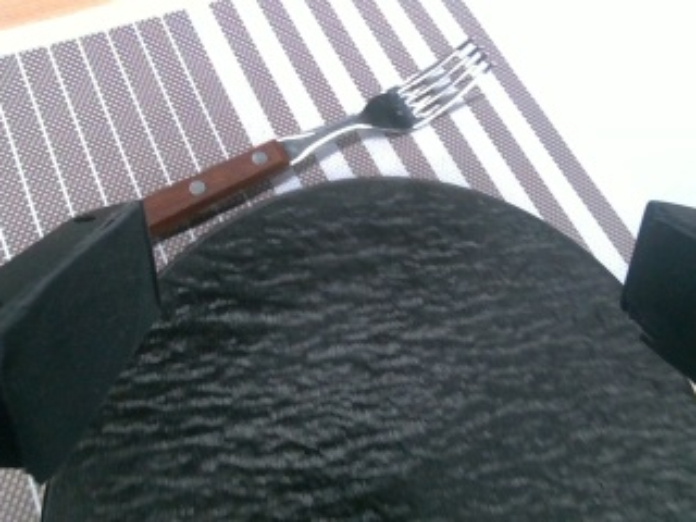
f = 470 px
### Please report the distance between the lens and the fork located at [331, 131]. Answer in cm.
20.8cm

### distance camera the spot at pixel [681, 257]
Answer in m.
0.077m

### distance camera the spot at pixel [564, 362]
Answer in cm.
16.9cm

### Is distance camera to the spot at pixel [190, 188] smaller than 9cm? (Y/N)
N

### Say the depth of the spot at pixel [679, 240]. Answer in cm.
7.7cm

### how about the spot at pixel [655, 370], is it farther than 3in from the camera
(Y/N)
Y

